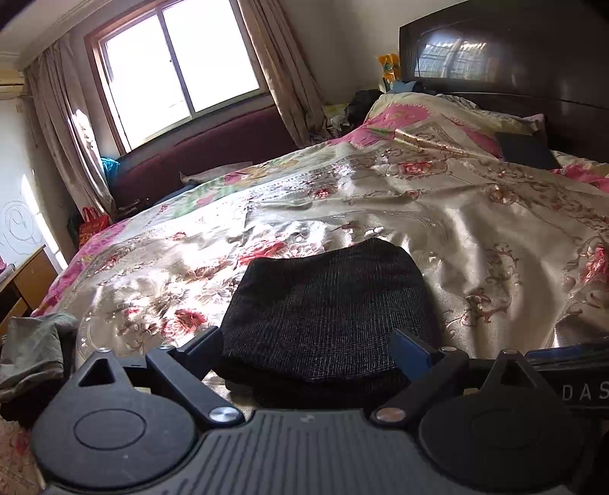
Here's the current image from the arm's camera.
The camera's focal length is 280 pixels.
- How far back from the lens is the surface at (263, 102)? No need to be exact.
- about 7 feet
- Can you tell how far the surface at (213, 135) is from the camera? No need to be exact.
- about 7 feet
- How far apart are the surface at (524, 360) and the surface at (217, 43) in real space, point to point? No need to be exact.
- about 9 feet
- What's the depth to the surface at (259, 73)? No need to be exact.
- about 7 feet
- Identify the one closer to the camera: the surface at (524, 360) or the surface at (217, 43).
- the surface at (524, 360)
